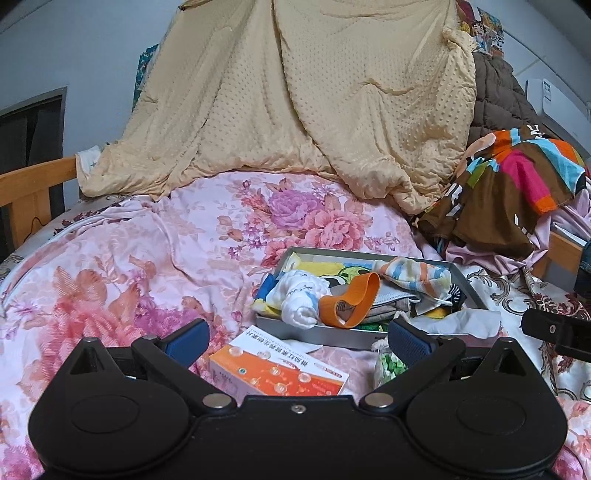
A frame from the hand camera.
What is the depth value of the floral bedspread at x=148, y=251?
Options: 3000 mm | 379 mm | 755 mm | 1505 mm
379 mm
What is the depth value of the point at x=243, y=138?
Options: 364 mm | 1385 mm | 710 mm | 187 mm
710 mm
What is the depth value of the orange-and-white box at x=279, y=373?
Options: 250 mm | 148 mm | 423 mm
250 mm
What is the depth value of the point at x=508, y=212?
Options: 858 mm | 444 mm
444 mm
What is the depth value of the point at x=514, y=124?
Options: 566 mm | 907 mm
566 mm
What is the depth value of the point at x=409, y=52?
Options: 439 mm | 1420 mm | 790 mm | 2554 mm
790 mm
